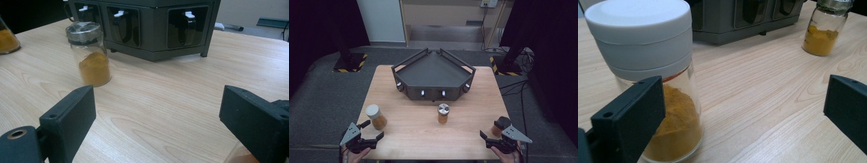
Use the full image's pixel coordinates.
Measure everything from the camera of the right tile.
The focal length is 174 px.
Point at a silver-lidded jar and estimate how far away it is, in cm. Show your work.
Position in the image: (827, 25)
Endpoints: (811, 18), (841, 29)
Size in pixels = √((841 − 811)² + (29 − 18)²) = 32 px
Physical size ≈ 5.7 cm
Depth = focal length × physical size ÷ size in pixels = 174 × 5.7 ÷ 32 = 31.0 cm
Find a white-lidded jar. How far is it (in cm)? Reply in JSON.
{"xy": [648, 75], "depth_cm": 11.0}
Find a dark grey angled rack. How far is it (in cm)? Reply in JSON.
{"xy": [728, 2], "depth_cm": 32.0}
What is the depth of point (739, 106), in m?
0.216
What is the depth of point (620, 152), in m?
0.061
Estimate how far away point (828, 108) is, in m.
0.095
